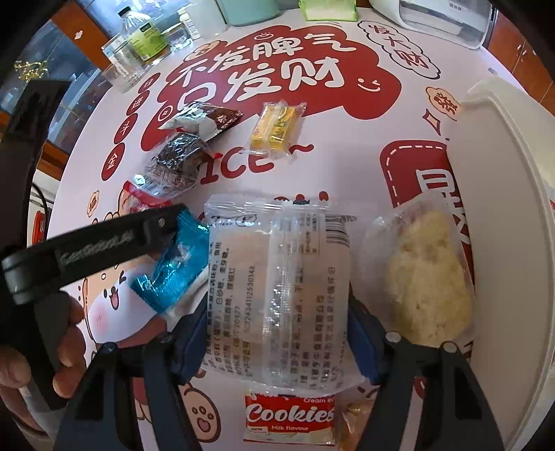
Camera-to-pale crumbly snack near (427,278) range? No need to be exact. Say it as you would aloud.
four inches

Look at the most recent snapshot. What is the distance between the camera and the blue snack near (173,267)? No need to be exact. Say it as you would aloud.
five inches

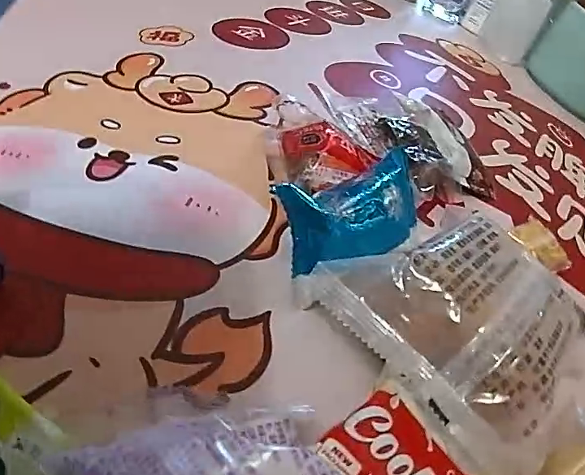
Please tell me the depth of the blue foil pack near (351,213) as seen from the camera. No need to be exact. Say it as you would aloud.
seven inches

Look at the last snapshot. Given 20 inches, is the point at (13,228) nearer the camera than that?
yes

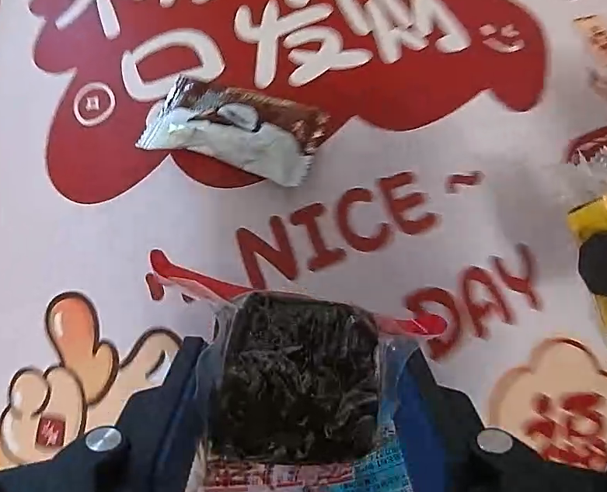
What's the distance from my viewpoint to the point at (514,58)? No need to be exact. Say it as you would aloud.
ten inches

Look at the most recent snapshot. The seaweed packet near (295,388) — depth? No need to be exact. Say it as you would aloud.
four inches

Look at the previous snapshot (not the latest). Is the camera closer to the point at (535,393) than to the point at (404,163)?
yes

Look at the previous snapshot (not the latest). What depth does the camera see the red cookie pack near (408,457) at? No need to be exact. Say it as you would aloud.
six inches

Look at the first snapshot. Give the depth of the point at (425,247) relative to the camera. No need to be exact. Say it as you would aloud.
four inches

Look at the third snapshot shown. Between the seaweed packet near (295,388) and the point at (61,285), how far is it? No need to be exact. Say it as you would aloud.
six inches

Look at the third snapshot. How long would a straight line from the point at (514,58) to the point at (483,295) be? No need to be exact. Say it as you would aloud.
six inches

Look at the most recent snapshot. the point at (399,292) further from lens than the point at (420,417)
yes

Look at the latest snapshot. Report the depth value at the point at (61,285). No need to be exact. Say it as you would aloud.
eight inches

